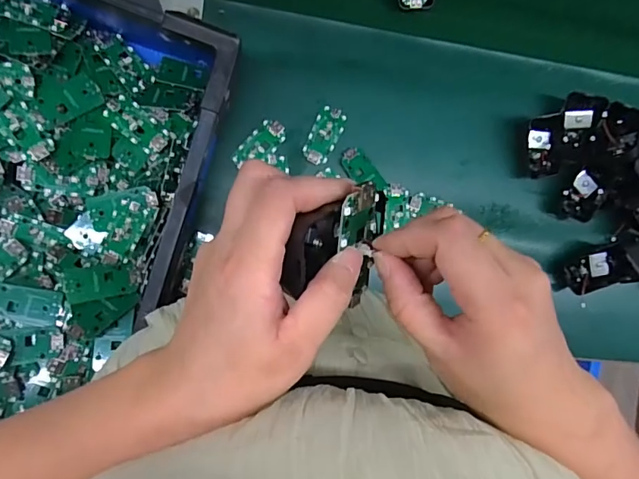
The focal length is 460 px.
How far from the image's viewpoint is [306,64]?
502 millimetres

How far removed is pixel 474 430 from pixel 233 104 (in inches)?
15.79

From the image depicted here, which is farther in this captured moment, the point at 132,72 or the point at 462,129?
the point at 462,129

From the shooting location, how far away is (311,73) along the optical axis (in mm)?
502

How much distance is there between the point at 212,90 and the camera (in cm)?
40.0

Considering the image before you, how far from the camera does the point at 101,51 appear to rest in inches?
17.44

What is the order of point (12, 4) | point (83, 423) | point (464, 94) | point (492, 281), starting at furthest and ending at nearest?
point (464, 94), point (12, 4), point (83, 423), point (492, 281)

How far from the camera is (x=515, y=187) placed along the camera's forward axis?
53.8cm

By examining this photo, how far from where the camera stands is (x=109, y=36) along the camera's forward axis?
44.6cm

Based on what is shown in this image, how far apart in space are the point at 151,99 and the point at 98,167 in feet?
0.272

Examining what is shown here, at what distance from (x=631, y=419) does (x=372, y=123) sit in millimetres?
1534

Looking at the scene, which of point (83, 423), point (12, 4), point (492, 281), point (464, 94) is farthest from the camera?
point (464, 94)

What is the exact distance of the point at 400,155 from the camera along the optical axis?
20.40 inches

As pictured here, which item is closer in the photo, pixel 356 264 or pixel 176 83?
pixel 356 264

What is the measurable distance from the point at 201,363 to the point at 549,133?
488mm

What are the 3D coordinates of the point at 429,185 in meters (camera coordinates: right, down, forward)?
(0.126, -0.062, 0.525)

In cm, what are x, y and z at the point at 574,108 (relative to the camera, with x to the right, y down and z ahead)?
(30.5, -15.6, 54.8)

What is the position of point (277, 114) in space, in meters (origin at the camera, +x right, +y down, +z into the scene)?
(-0.045, -0.135, 0.494)

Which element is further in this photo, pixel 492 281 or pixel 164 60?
pixel 164 60

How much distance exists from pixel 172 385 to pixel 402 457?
0.098 meters

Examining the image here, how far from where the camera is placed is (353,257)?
214 millimetres

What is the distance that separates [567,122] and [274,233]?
0.481m

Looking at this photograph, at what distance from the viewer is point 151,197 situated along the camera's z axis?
0.434 meters
